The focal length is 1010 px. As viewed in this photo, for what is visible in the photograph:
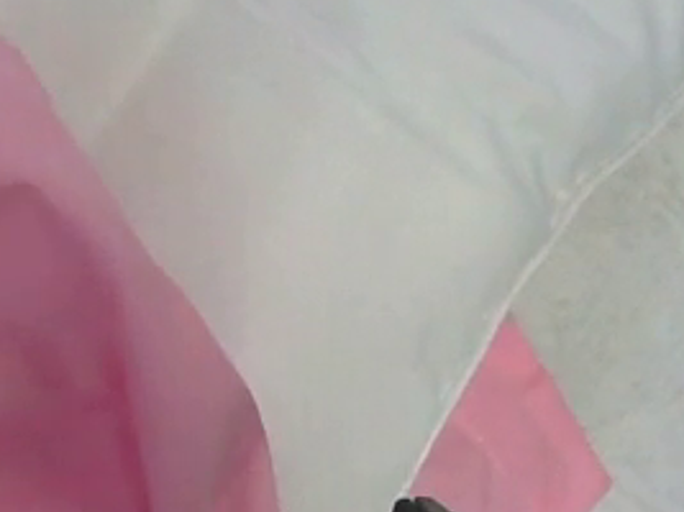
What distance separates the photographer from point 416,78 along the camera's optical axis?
9.62 inches

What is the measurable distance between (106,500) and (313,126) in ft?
0.32

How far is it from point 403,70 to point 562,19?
0.146 feet

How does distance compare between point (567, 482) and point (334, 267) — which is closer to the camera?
point (334, 267)

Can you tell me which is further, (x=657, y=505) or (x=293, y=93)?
(x=657, y=505)

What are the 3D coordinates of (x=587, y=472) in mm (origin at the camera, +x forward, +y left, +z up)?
(357, -85, -76)

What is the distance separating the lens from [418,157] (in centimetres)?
24.4

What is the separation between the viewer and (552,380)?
1.143 ft

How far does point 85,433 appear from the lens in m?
0.19

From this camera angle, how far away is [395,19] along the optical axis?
243 millimetres

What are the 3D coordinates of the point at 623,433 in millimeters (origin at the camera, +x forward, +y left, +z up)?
(364, -98, -63)

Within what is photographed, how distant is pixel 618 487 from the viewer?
364mm

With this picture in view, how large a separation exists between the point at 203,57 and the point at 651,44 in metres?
0.12

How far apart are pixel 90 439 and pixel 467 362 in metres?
0.10

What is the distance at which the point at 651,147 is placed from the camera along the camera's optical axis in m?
0.37

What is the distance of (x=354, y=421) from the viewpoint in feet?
0.78

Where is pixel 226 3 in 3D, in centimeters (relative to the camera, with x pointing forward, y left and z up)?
(22.6, 2.6, 5.4)

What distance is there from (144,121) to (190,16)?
2.5 centimetres

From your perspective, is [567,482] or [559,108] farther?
[567,482]

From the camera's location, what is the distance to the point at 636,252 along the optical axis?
365mm

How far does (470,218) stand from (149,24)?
0.09m
